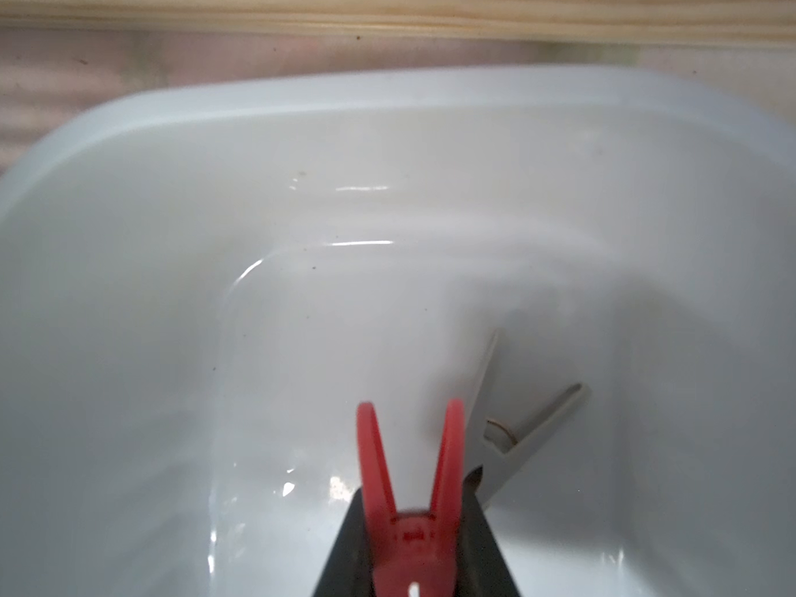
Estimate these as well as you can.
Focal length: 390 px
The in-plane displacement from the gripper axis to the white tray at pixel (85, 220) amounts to 2.5 inches to the left and 2.5 inches up.
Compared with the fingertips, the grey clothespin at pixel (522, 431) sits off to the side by 1.3 inches to the right.
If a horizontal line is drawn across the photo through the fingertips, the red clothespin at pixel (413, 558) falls below it.
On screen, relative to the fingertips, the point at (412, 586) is lower.
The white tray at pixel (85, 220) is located 3.6 inches from the end effector's fingertips.
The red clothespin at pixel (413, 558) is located 0.9 inches from the end effector's fingertips.
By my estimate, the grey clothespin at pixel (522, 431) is 4.5 inches from the camera.
